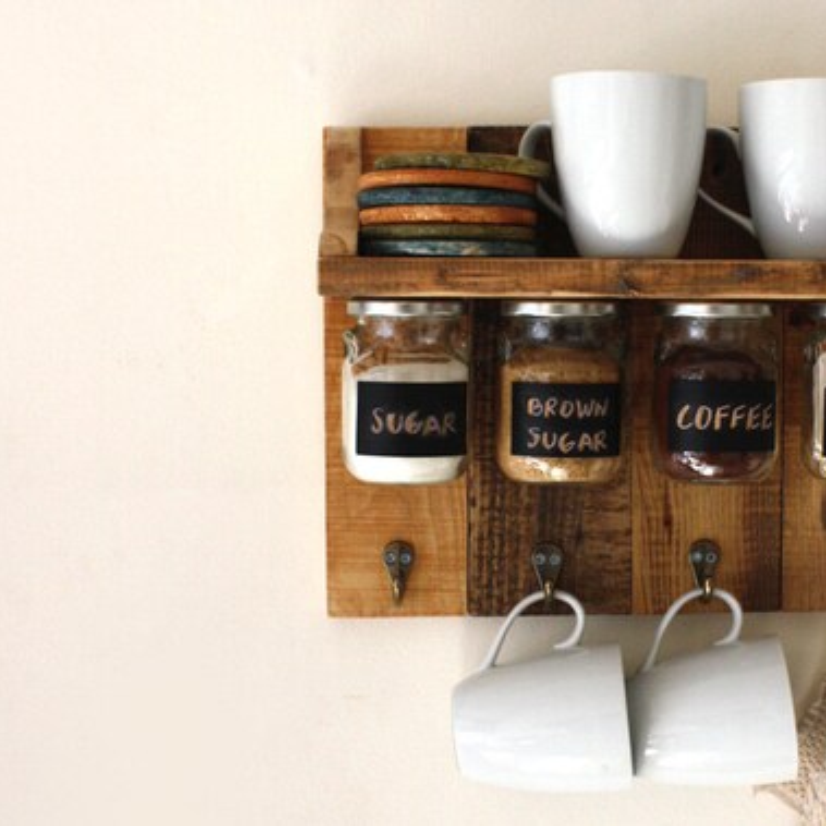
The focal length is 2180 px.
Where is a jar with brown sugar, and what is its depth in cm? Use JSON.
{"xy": [561, 391], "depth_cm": 129.0}
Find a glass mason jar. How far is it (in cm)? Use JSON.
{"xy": [406, 391], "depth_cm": 128.4}
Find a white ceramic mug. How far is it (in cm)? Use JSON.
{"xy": [545, 715], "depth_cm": 131.3}
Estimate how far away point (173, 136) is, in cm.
138.3
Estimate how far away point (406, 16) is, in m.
1.39
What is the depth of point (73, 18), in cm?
137.7
